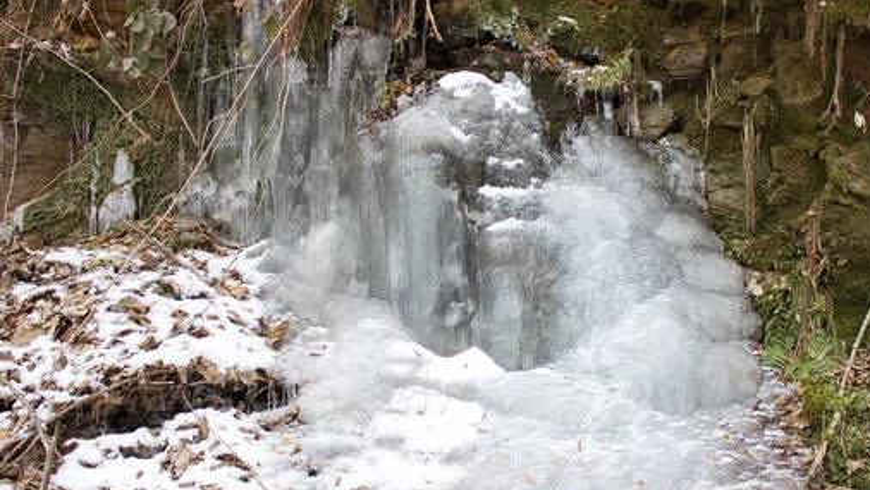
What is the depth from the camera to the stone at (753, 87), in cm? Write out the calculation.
Edges: (738, 88), (773, 82)
True size across the line of sight ≈ 29.2 cm
Size in the image = √((773 - 738)² + (88 - 82)²) = 36 px
Focal length ≈ 730 px
Depth = focal length · true size / size in the image = 730 · 29.2 / 36 = 592.1 cm
